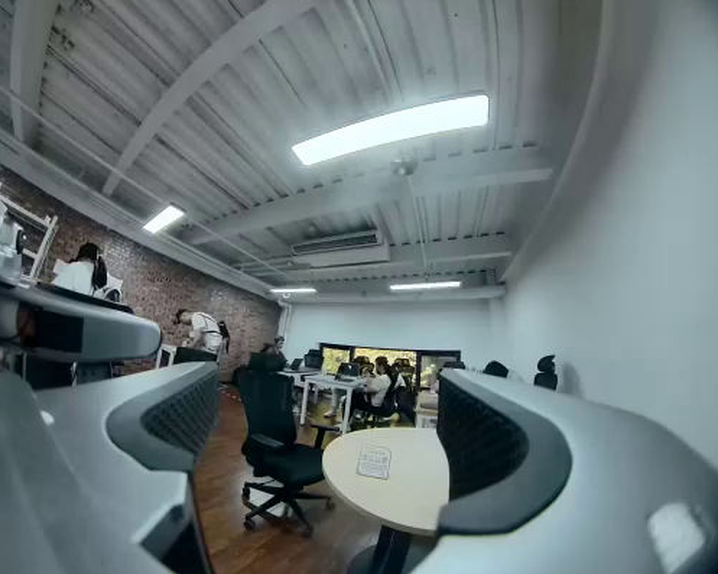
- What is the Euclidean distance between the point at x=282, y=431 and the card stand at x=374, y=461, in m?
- They're about 0.990 meters apart.
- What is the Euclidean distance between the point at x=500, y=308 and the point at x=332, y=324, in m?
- They're about 3.717 meters apart.
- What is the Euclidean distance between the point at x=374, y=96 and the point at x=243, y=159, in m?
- They're about 1.434 meters apart.
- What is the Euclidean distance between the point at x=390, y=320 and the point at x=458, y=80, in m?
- They're about 4.502 meters apart.
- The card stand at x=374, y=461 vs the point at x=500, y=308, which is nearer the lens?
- The card stand at x=374, y=461 is nearer.
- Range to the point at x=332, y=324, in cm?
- Estimated at 545.9 centimeters.
